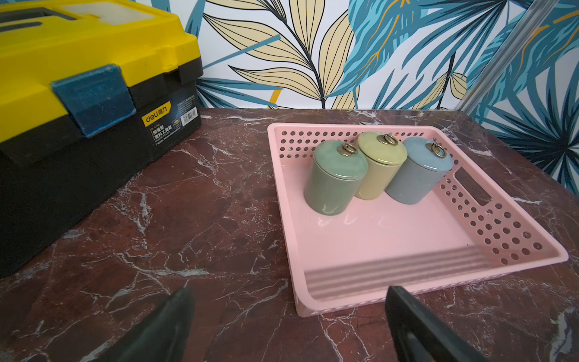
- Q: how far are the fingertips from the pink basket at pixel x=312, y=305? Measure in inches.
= 3.5
